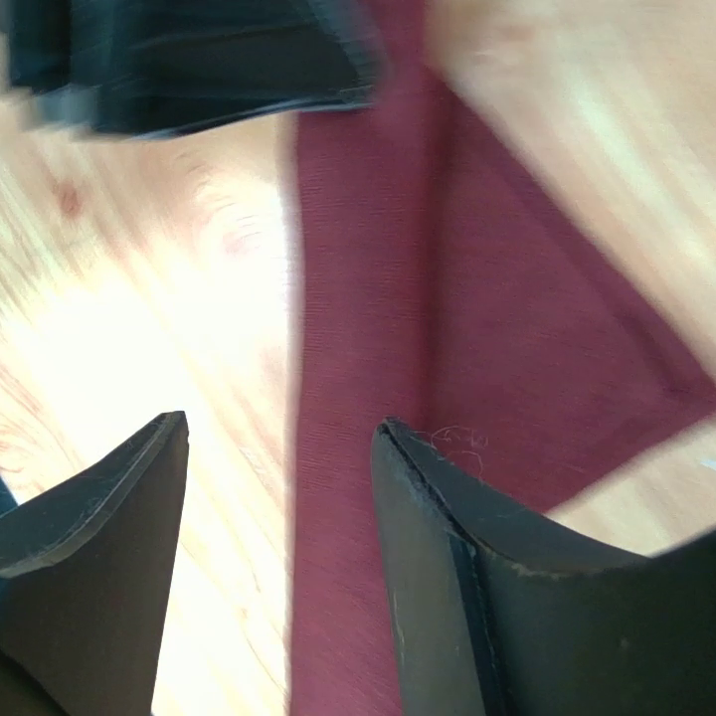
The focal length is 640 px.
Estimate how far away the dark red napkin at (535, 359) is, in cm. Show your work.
Physical span ≈ 12.5 cm
Opposite edges: (303, 357), (697, 362)
Apparent span = √((697 − 303)² + (362 − 357)²) = 394 px
Distance = focal length × physical span / apparent span = 640 × 12.5 / 394 = 20.3 cm
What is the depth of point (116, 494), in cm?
9.6
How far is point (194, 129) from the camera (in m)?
0.153
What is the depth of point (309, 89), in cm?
16.6
